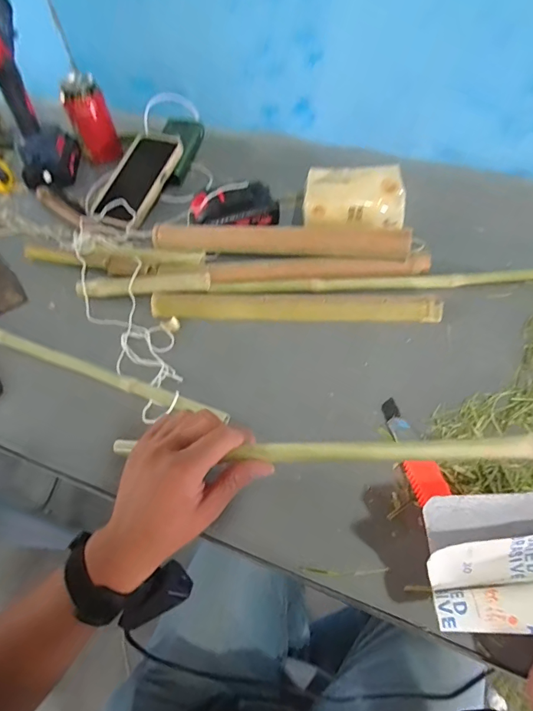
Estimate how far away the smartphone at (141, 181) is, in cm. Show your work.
Edges: (168, 135), (110, 224)
Physical size parallel to the image plane ~ 16.1 cm
Apparent size = sqrt((168 - 110)**2 + (224 - 135)**2) = 106 px
Focal length ~ 420 px
Distance from the camera = focal length * physical size / apparent size = 420 * 16.1 / 106 = 63.8 cm
